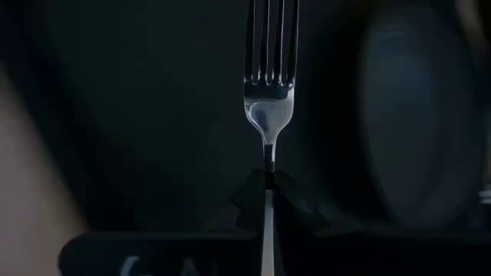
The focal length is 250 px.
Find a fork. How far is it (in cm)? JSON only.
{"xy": [268, 83], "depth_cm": 11.0}
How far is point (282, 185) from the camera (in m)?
0.087
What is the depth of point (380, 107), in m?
0.262
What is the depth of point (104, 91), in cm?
13.9
